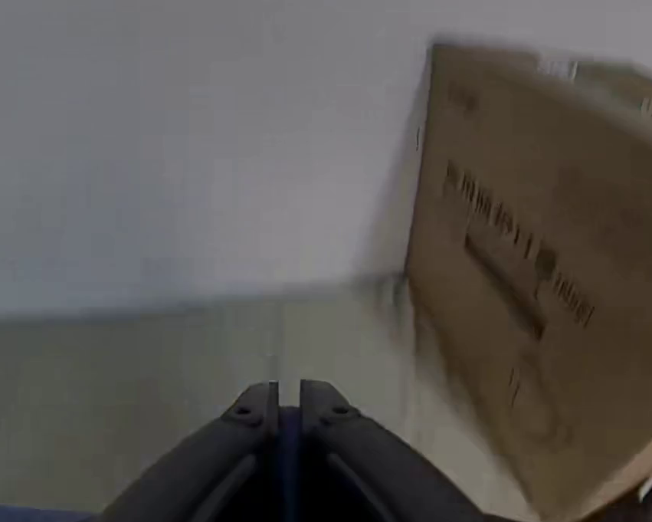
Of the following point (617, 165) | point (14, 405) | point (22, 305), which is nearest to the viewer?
point (617, 165)

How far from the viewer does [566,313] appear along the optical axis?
46.2 centimetres

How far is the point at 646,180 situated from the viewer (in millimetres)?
329

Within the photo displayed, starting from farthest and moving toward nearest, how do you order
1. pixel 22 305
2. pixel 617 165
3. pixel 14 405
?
pixel 22 305, pixel 14 405, pixel 617 165

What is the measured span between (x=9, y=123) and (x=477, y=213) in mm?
738

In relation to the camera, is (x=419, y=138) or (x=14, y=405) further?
(x=419, y=138)

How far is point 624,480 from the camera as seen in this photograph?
406 millimetres

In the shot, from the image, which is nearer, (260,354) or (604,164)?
(604,164)

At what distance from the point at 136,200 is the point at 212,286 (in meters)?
0.231

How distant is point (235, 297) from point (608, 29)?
96.0 cm

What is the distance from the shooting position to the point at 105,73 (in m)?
0.544

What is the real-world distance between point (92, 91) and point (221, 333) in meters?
0.462

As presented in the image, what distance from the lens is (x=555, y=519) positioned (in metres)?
0.470

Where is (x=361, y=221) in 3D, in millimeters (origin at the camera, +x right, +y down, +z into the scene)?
(68, -74, 833)

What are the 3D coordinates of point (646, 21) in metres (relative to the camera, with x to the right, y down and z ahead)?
(0.745, -0.508, 0.715)

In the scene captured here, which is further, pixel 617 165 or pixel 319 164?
pixel 319 164

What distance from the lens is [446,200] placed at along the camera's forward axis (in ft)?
2.345

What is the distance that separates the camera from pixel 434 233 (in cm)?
77.2

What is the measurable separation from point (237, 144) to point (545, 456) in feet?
2.121

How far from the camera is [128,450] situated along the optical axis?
0.553 m

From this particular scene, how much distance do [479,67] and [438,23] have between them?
0.145 meters

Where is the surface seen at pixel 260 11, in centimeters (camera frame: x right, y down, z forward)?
(-9.0, -36.1, 55.6)

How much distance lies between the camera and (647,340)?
1.134 feet
